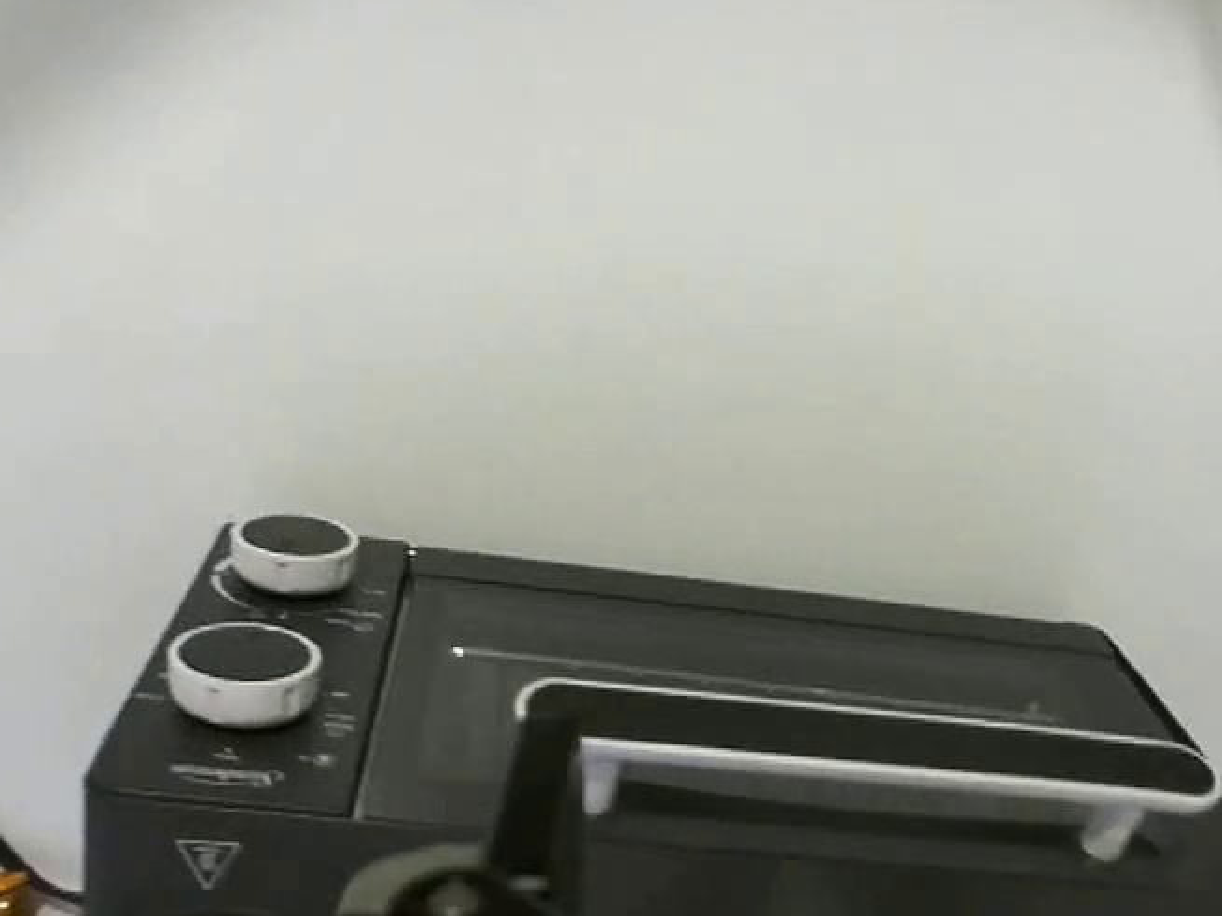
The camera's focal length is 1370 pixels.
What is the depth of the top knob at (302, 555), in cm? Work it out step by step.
Real span ≈ 4.1 cm
Endpoints: (230, 555), (355, 555)
Span in pixels = 355 − 230 = 125 px
Depth = focal length × real span / span in pixels = 1370 × 4.1 / 125 = 44.9 cm
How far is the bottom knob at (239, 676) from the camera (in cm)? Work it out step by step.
Real span ≈ 4.2 cm
Endpoints: (166, 676), (319, 676)
Span in pixels = 319 − 166 = 153 px
Depth = focal length × real span / span in pixels = 1370 × 4.2 / 153 = 37.6 cm
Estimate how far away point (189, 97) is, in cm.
49.0
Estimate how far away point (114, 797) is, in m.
0.357
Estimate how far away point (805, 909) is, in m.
0.396
